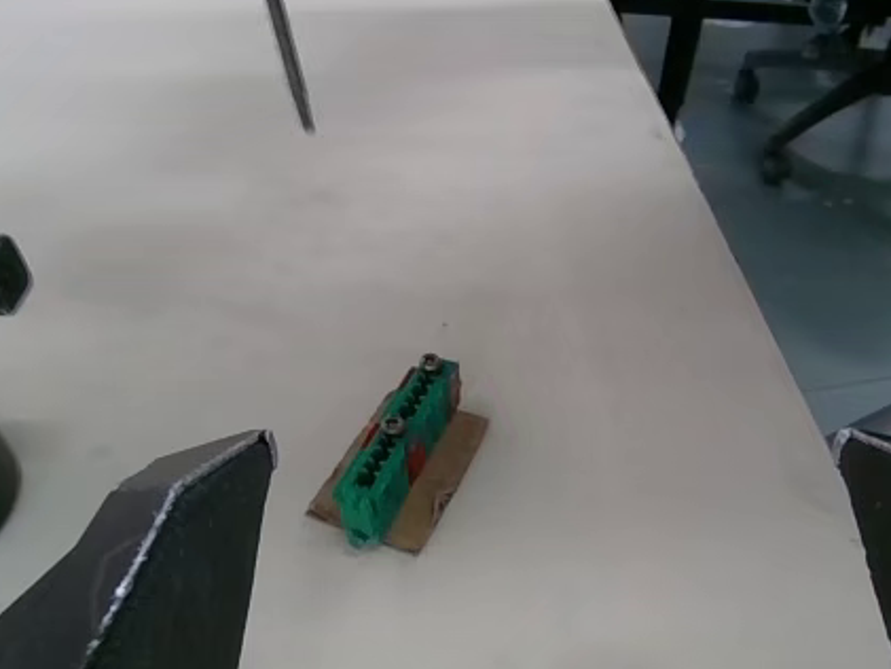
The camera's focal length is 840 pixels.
What distance is the small green screw block at column 373, row 487 from the camera at? [centimetres] Digits only.
Answer: 17.5
If you measured the small green screw block at column 373, row 487 with a tape, what would you get along its longest side? [centimetres] Digits only.
Answer: 4.7
How wide is the small green screw block at column 373, row 487, for grasping purposes? [centimetres] Digits only.
Answer: 1.5
